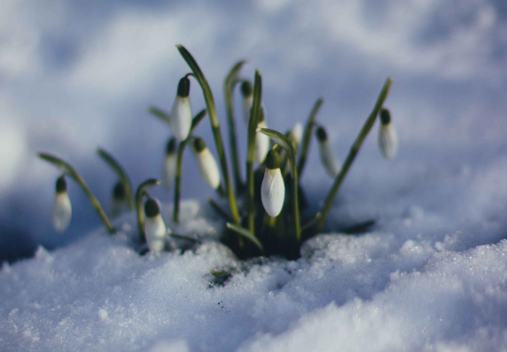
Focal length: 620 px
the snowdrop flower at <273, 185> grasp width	0.8 cm.
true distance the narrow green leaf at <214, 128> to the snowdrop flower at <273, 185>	3.6 cm.
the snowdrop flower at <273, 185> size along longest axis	2.3 cm.
